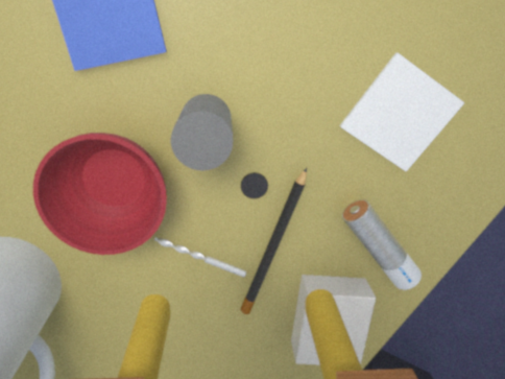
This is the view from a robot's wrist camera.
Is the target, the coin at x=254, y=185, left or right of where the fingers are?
right
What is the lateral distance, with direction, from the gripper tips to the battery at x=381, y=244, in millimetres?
right by 100 mm
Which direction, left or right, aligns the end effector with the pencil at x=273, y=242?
right
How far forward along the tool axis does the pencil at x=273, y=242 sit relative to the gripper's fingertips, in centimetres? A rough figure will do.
12 cm
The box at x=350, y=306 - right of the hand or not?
yes
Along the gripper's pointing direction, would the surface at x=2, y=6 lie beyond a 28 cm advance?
no
